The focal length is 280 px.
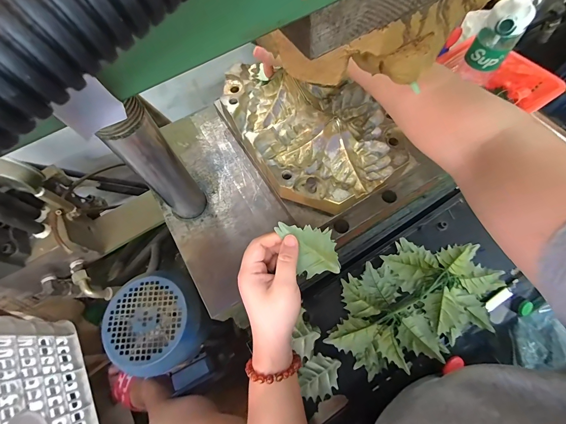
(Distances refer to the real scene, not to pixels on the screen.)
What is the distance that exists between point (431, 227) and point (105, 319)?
0.634m

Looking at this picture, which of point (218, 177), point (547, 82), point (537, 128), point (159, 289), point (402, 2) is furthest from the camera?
point (547, 82)

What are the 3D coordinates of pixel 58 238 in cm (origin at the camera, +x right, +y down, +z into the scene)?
(-39.8, 4.8, 50.1)

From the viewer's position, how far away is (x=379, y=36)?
14.8 centimetres

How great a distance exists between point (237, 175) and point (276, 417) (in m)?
0.314

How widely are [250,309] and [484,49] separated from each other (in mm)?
679

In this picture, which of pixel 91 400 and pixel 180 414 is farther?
pixel 91 400

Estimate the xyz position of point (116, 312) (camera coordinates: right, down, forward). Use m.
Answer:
(-0.317, 0.192, 0.537)

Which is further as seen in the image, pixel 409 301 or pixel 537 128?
pixel 409 301

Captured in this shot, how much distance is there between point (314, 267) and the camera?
1.037 ft

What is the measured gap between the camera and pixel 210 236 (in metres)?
0.406

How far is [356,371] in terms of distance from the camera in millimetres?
422

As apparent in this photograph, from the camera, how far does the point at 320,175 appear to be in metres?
0.354

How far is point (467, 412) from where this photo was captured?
0.783 ft

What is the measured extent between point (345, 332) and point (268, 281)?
20.2cm

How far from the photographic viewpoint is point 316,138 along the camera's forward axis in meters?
0.371

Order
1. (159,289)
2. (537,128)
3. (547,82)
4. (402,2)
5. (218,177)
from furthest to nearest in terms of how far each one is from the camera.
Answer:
(547,82), (159,289), (218,177), (537,128), (402,2)

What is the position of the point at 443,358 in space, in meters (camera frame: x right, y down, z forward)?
(0.234, 0.214, 0.412)

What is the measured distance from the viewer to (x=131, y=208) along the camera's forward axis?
75.1 cm

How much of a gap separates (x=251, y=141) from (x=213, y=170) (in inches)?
4.18

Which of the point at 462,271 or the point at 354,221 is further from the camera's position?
the point at 462,271

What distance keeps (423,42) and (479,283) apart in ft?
1.431

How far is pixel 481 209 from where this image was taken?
27.3 centimetres
